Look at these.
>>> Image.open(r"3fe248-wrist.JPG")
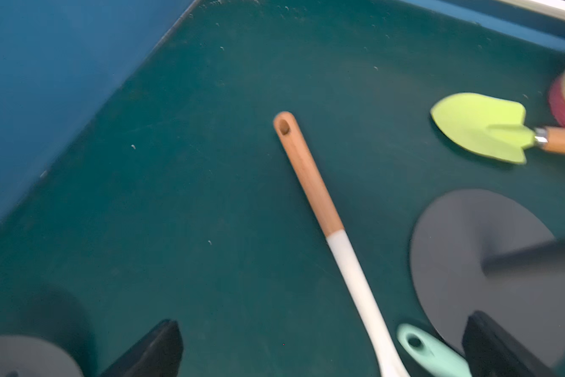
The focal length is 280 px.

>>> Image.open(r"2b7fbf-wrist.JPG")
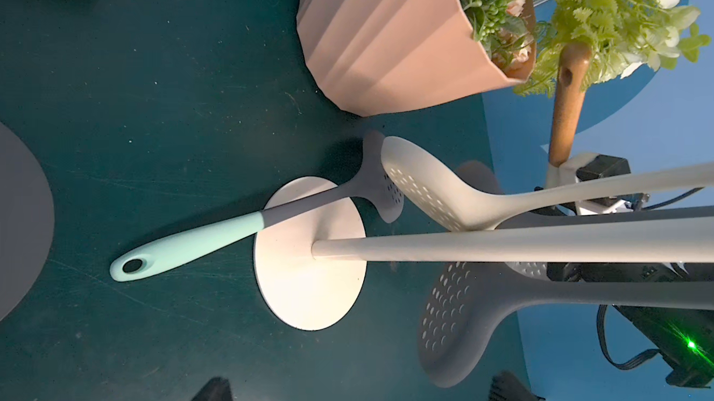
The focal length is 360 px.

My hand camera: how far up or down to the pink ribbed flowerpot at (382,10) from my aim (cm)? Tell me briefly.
Around 6.9 cm up, I think.
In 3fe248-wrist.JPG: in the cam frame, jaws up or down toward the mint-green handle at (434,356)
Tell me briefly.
Should be down.
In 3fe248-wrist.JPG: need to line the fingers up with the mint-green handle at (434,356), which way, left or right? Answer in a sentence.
The answer is right.
